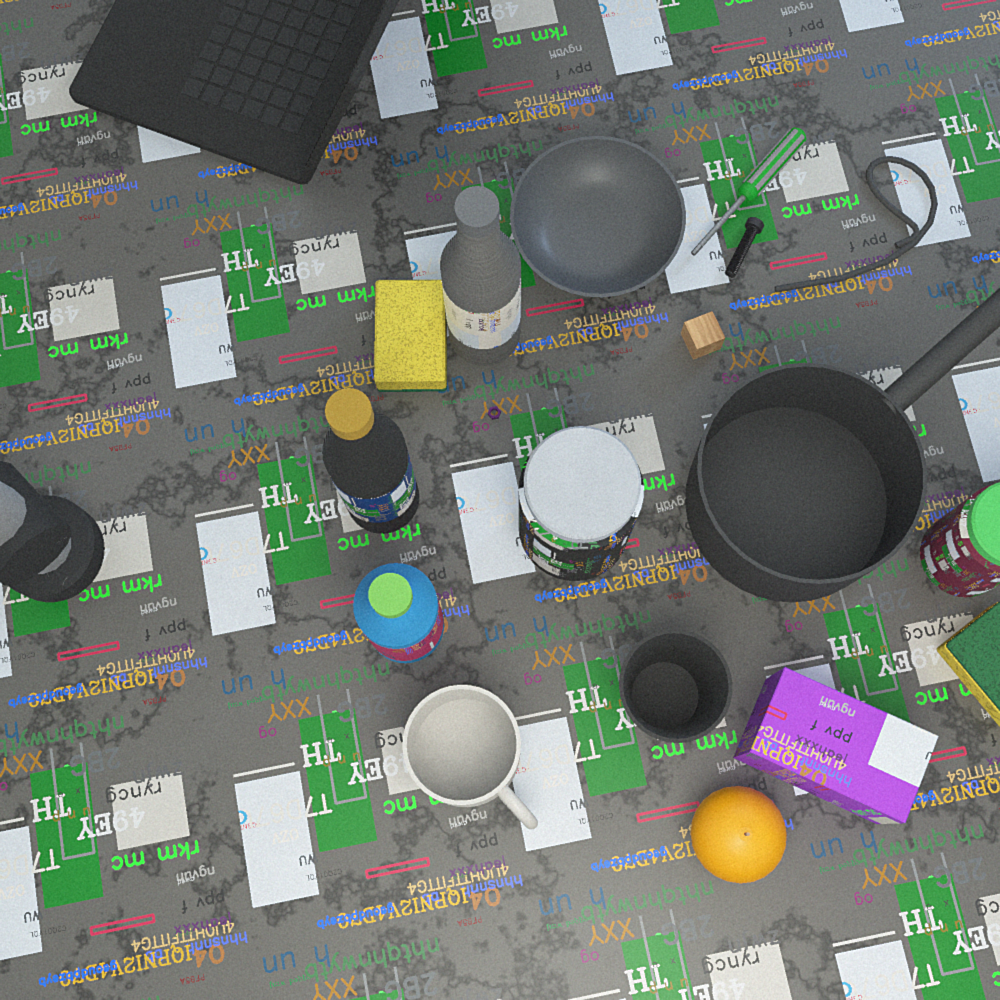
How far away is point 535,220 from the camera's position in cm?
113.0

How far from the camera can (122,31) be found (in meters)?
1.179

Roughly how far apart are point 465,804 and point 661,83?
647 millimetres

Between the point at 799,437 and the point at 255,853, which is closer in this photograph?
the point at 255,853

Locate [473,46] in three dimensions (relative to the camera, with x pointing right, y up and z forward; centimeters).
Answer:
(-2.4, 40.3, 118.5)

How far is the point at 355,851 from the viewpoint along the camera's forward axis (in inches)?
40.07

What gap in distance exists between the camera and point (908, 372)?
3.302 ft

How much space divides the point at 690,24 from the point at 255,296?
457 millimetres

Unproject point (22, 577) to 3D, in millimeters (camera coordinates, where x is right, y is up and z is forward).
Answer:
(-350, -57, 977)

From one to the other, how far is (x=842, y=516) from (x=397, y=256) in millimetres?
430

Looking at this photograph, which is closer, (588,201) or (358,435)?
(358,435)

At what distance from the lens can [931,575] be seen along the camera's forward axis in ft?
3.443

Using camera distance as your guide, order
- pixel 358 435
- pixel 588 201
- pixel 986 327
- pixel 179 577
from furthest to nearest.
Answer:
pixel 588 201, pixel 179 577, pixel 986 327, pixel 358 435

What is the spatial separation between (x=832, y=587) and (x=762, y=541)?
0.088 meters

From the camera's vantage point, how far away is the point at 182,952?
100.1cm

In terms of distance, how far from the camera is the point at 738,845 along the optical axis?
0.954m

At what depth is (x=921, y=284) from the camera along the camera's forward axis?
44.31 inches
